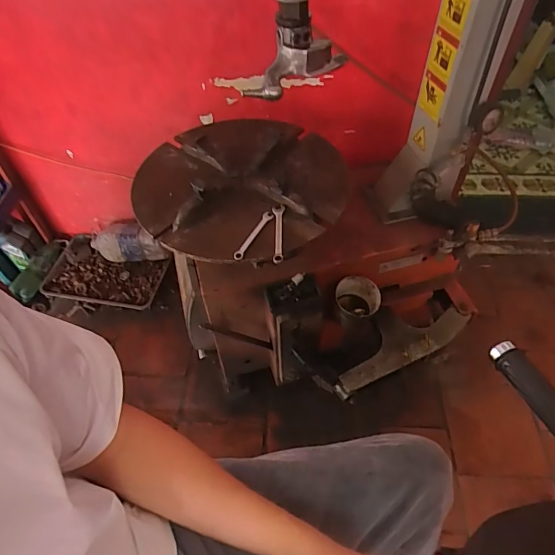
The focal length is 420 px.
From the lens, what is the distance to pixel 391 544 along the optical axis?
51.5cm

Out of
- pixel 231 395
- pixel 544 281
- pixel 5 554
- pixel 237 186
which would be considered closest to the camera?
pixel 5 554

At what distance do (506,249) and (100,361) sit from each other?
6.113 feet

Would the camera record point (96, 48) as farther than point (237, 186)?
Yes

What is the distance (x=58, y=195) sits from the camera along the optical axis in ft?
5.440

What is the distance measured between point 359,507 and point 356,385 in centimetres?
64.7

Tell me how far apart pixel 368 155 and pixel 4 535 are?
146.8cm

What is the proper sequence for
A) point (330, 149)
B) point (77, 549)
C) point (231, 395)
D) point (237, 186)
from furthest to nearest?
point (231, 395)
point (330, 149)
point (237, 186)
point (77, 549)

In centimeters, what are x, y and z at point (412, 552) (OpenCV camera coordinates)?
(17.6, 36.0, 54.4)

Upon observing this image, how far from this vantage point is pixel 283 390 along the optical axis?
1474 millimetres

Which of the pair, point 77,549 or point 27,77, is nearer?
point 77,549

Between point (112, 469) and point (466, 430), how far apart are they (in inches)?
49.26

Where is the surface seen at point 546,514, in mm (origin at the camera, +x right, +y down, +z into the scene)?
(423, 372, 654)

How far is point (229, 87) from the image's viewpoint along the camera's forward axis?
1.312m

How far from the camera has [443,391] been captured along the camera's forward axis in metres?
1.428

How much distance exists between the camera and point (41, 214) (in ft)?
5.621

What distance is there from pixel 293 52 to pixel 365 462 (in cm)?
55.2

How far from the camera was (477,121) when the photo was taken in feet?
3.317

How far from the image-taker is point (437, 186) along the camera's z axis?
110.4 cm

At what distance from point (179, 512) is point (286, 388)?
1.046 m

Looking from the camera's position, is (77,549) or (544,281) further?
(544,281)

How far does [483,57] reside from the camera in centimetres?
88.8

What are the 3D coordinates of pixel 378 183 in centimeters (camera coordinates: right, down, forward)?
(31.5, -29.2, 129.6)
